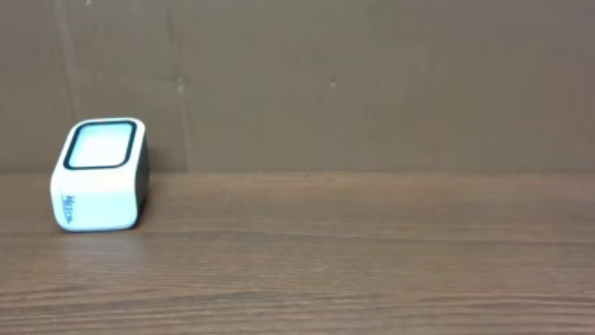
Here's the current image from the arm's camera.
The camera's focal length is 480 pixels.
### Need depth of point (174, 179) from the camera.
24.4 inches.

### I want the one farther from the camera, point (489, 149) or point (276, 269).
Point (489, 149).

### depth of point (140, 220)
20.4 inches.

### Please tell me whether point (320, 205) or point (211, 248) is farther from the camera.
Point (320, 205).

